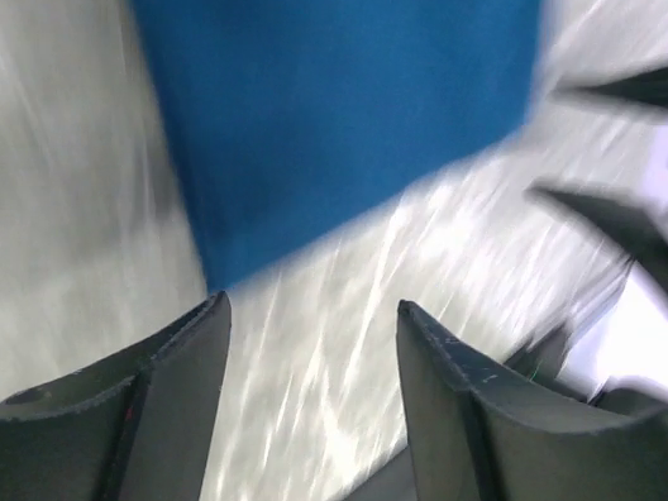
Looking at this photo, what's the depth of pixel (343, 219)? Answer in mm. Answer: 249 mm
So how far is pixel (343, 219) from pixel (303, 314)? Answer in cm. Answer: 5.4 cm
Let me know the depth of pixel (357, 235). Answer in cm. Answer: 26.7 cm
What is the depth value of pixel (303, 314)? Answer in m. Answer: 0.260 m
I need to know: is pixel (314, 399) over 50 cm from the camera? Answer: no
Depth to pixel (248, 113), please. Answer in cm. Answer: 18.7 cm
